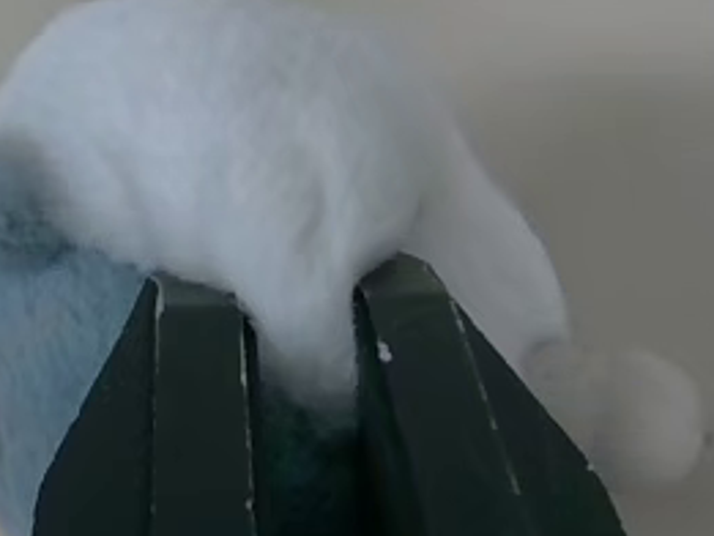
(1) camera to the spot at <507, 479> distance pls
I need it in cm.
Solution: Close to 7.1 centimeters.
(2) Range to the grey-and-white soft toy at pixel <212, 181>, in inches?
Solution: It's 3.3 inches away.
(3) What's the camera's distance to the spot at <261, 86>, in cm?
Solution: Somewhere near 9.0 centimeters.
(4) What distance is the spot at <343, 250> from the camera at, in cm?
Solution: 8.5 centimeters or so.
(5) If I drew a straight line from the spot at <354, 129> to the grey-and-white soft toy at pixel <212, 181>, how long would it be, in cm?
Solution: I'd say 1.3 centimeters.
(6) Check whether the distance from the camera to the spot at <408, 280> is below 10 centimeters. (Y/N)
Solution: Y
